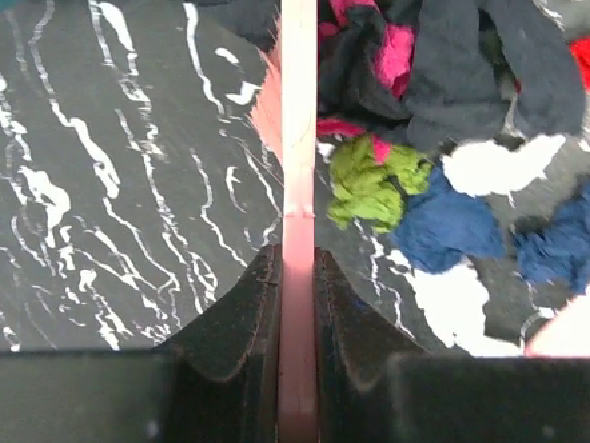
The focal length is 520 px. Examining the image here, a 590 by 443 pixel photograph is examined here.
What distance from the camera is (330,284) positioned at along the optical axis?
0.368 ft

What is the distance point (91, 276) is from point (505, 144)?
0.28 meters

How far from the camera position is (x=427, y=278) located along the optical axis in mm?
279

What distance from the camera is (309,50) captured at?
140mm

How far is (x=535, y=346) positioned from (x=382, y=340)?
0.23m

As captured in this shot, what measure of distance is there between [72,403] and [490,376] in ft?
0.08

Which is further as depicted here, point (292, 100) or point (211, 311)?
point (292, 100)

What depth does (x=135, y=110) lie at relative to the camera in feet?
0.95

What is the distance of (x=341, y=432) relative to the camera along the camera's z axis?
6.8cm

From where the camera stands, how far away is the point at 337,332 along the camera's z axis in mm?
87

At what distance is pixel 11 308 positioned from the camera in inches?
16.11

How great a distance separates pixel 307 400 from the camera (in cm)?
11.1

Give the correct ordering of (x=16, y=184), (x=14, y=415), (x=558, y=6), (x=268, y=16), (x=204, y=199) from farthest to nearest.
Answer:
1. (x=16, y=184)
2. (x=204, y=199)
3. (x=268, y=16)
4. (x=558, y=6)
5. (x=14, y=415)

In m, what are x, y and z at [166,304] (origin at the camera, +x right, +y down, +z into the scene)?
(-0.085, 0.055, 0.352)

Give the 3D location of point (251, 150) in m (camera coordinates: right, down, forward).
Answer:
(-0.023, -0.038, 0.278)

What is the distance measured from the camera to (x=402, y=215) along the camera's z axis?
249mm

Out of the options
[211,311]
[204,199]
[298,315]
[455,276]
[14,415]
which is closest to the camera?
[14,415]

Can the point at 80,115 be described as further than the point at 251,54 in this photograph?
Yes

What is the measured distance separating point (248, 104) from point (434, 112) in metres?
0.10

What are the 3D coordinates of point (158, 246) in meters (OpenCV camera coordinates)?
(-0.086, 0.015, 0.331)

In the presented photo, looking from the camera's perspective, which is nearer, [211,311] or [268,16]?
[211,311]

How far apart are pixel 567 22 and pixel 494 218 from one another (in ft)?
0.30

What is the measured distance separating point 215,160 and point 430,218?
12.0 cm
